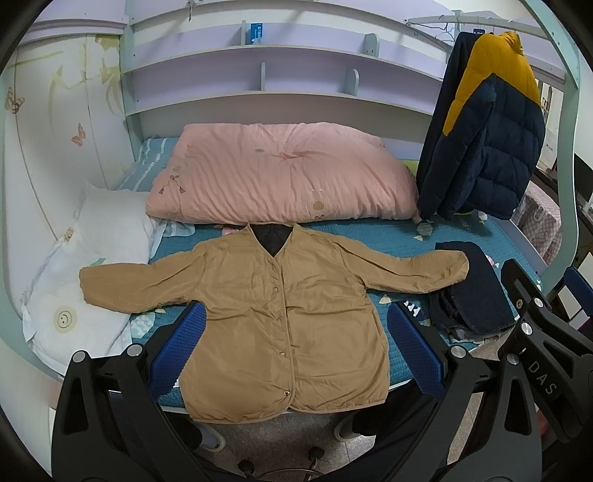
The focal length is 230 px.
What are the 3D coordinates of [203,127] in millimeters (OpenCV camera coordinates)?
(-390, -470, 811)

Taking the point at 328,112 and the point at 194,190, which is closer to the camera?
the point at 194,190

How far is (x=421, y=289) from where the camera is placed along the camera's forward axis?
0.523m

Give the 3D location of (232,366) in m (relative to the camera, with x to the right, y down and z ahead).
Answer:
(-0.129, 0.250, 0.391)

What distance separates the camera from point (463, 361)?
0.058 metres

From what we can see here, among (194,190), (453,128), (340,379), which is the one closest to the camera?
(340,379)

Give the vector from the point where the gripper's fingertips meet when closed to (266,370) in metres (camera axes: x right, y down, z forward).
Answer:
(-0.060, 0.219, 0.261)

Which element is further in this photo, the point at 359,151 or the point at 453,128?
the point at 359,151

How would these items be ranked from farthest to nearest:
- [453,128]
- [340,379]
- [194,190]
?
[194,190] > [453,128] > [340,379]

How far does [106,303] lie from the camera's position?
0.401 metres

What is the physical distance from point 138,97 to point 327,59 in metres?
0.980

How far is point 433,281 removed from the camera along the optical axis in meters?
0.523

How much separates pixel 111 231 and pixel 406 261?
0.916 metres

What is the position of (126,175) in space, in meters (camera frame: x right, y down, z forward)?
(-0.808, -0.307, 0.823)

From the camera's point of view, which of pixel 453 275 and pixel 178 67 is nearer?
pixel 453 275

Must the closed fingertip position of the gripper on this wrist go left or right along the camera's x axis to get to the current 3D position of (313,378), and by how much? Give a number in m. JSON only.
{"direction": "right", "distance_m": 0.032}

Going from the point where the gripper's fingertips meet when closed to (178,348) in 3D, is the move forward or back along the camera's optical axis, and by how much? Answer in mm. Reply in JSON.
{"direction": "back", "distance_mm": 50}

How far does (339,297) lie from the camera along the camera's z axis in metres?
0.532

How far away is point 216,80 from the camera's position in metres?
0.848

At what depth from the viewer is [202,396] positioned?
332mm

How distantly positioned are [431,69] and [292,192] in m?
1.215

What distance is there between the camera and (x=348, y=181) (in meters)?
0.680

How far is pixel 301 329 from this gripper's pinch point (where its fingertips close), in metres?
0.376

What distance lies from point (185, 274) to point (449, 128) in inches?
32.86

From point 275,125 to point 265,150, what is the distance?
0.828 feet

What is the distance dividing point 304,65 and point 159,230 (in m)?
0.972

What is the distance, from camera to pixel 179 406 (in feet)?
1.039
